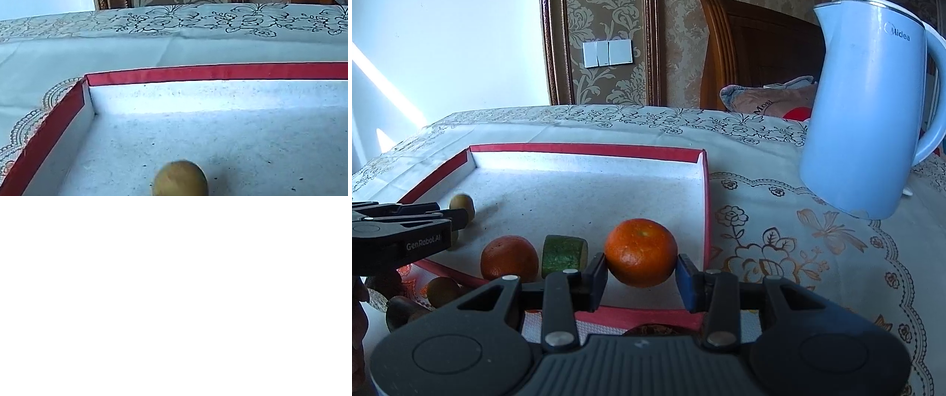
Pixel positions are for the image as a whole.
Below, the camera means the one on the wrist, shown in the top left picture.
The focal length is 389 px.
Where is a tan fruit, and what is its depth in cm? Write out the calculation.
Position in the image: (180, 190)
Opposite edges: (152, 190), (208, 190)
Size in pixels = 208 - 152 = 56 px
Physical size ≈ 2.5 cm
Depth = focal length · physical size / size in pixels = 389 · 2.5 / 56 = 17.4 cm
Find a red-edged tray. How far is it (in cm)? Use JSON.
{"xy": [271, 71], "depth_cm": 27.2}
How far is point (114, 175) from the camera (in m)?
0.24
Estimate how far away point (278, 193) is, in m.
0.21
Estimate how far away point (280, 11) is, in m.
0.50
